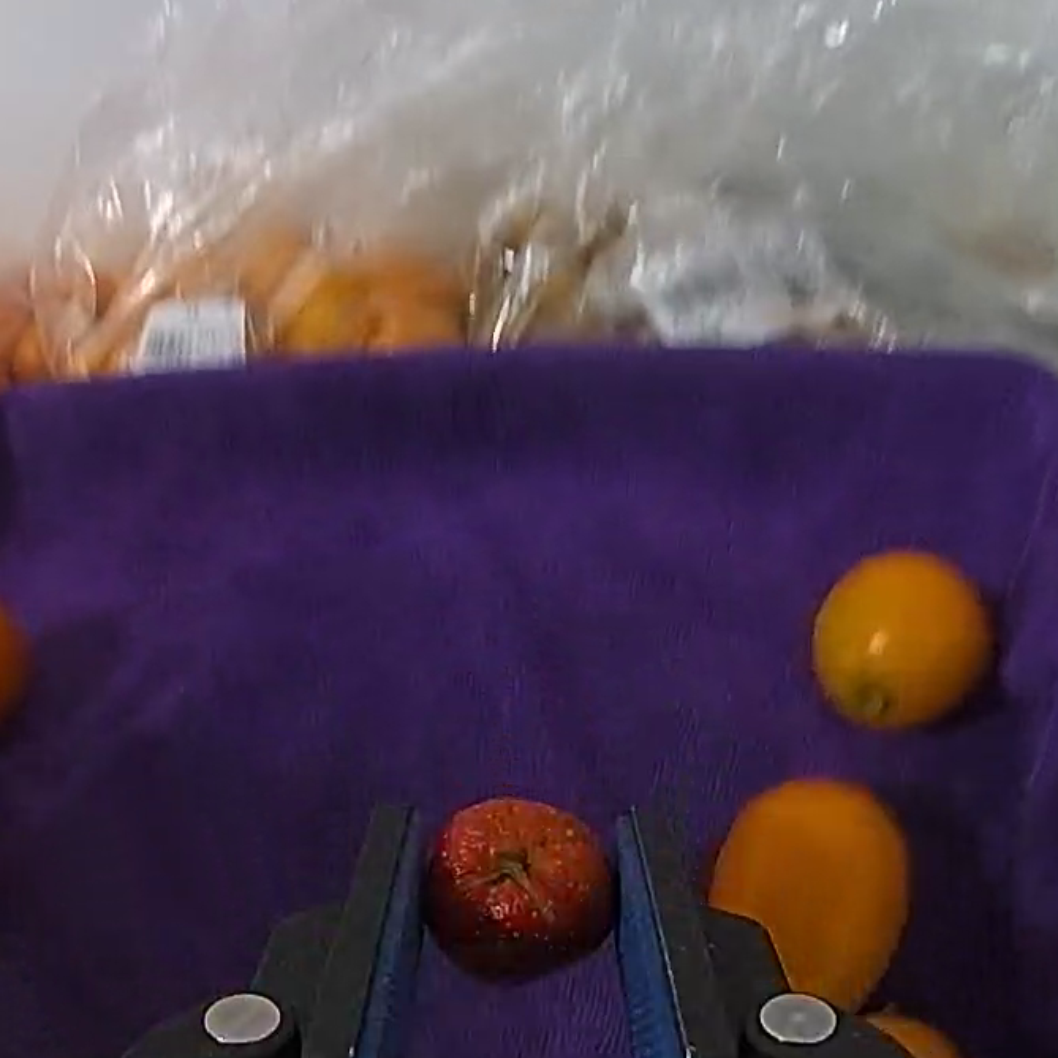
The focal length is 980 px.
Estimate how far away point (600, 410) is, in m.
0.241
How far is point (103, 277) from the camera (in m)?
0.340
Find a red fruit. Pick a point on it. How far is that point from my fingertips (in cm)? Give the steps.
Where the fingertips would meet: at (526, 853), depth: about 12.9 cm
Red fruit: at (517, 883), depth: about 10.8 cm
Ahead = object depth - fingertip depth = 10.8 - 12.9 = -2.1 cm
Right of the fingertips: about -0.1 cm
Down from the fingertips: about -0.2 cm
Distance = sqrt(ahead^2 + right^2 + down^2) = sqrt((-2.1)^2 + (-0.1)^2 + (-0.2)^2) = 2.1 cm
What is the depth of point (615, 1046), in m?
0.144
